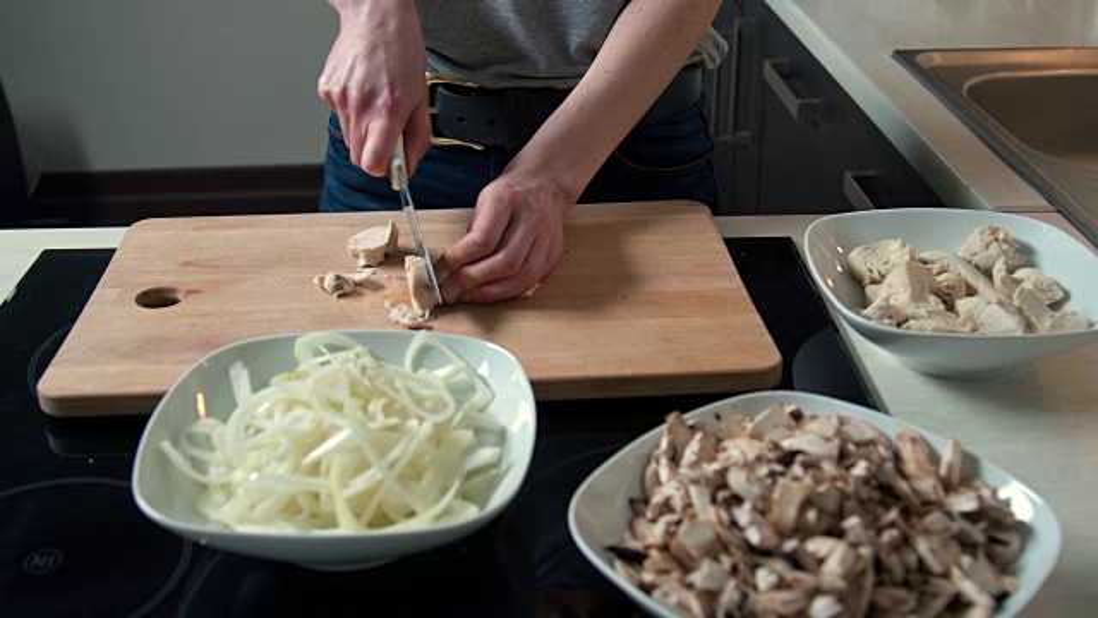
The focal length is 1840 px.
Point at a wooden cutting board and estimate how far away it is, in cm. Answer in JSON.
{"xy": [558, 332], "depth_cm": 126.9}
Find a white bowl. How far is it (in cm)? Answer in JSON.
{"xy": [321, 546], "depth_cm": 101.1}
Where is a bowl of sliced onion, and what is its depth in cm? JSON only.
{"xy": [338, 447], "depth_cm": 105.6}
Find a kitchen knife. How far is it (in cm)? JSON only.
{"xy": [410, 212], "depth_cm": 133.1}
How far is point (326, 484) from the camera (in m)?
1.047
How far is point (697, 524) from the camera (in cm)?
99.4
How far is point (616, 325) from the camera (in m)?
1.276
